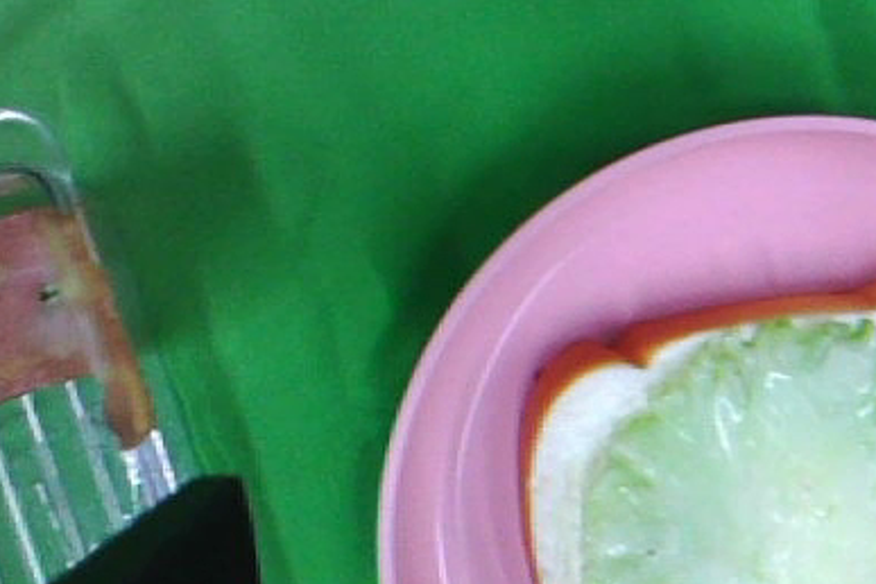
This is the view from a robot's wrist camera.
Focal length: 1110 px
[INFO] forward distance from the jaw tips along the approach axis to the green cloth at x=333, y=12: 7.3 inches
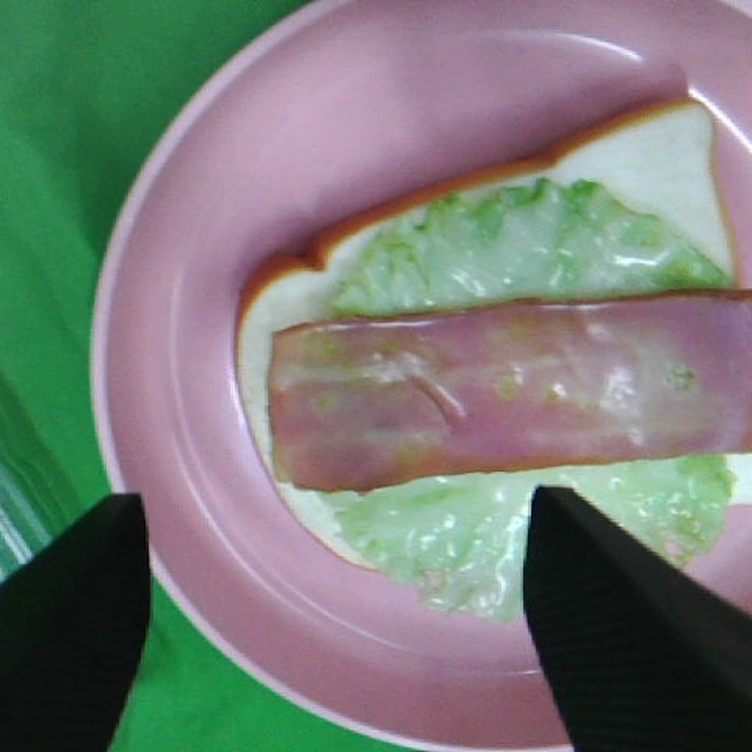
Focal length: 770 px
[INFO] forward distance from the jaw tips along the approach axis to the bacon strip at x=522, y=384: 2.8 inches
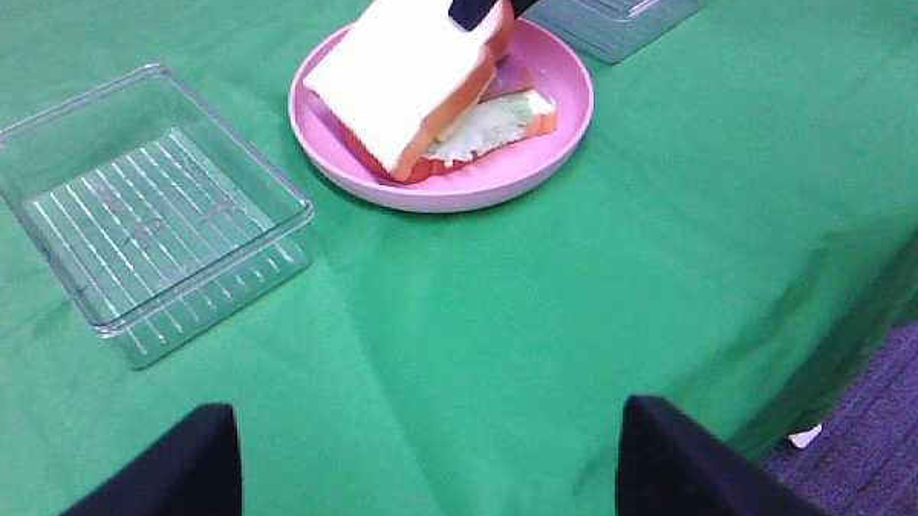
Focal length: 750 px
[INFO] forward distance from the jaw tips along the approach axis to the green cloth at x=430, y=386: 10.0 inches
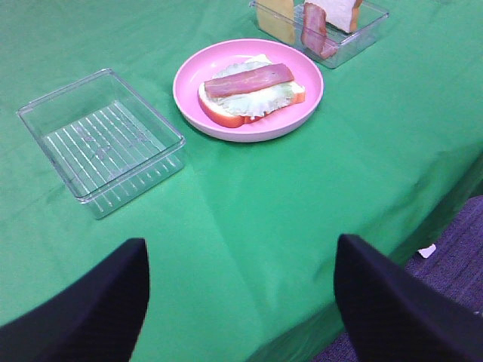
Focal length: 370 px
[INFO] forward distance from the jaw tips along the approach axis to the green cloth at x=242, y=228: 10.0 inches
